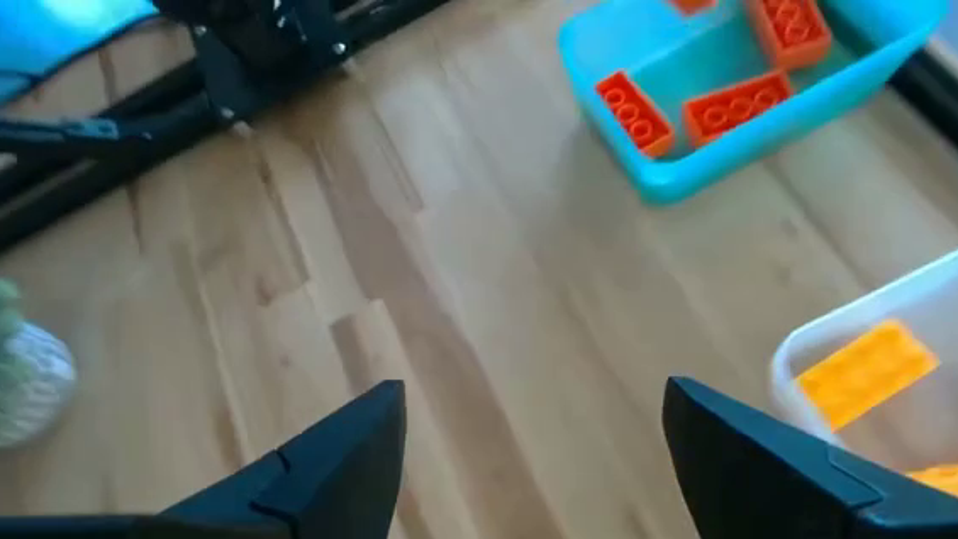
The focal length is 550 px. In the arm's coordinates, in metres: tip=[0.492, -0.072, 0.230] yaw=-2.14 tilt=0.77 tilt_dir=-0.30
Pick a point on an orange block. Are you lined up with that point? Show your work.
Orange block: pixel (650, 129)
Where the gripper would land if lowered straight down: (606, 483)
Gap right in the image ≈ 0.045 m
Gap up in the image ≈ 0.216 m
Image right, in the arm's axes = (cos(yaw), sin(yaw)) = (cos(-2.14), sin(-2.14)) = (-0.539, -0.842)
Image up, in the arm's axes = (-sin(yaw), cos(yaw)) = (0.842, -0.539)
Move = gap right × image right + gap up × image up = 0.045 × (-0.539, -0.842) + 0.216 × (0.842, -0.539) = (0.158, -0.154) m
Goal = tip + move = (0.492, -0.072) + (0.158, -0.154) = (0.650, -0.226) m
Distance to move = √(0.158² + (-0.154)²) = 0.221 m
Lined up (within 0.02 m)? 0.221 ≥ 0.02, so no
